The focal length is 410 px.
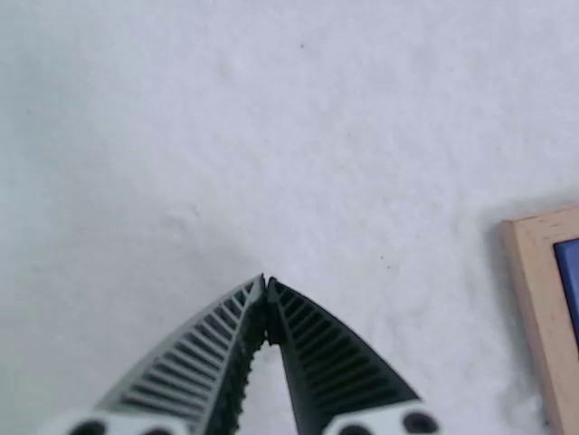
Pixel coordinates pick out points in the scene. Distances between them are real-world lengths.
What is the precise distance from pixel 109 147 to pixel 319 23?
7.7cm

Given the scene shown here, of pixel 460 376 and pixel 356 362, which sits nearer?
pixel 356 362

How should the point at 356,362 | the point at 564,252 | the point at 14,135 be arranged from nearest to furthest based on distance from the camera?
the point at 356,362
the point at 564,252
the point at 14,135

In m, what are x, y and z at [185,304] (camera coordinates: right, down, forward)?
(-0.031, 0.030, 0.135)

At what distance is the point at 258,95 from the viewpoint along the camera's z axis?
0.422 feet

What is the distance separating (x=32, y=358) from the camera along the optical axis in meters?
0.143

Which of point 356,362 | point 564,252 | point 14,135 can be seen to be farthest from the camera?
point 14,135

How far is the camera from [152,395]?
3.39 inches

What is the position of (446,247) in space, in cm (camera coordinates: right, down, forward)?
(5.1, 1.1, 12.6)

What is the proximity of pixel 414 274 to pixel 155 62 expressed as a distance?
0.344ft

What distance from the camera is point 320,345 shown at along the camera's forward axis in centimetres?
9.9

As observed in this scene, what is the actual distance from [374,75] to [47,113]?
0.105m

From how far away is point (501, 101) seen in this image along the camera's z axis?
0.123 m

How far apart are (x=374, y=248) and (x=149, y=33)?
0.098m

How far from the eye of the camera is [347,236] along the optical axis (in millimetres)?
129

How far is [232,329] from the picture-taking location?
10.5cm

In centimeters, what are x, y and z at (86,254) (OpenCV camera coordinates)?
(-6.4, 1.4, 13.7)

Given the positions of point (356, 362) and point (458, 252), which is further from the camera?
point (458, 252)

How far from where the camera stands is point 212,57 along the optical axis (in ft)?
0.424

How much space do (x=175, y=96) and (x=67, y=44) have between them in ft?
0.130

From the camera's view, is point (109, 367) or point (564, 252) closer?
point (564, 252)

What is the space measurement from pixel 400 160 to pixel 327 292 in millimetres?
47

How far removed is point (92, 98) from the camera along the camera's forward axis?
0.438 ft
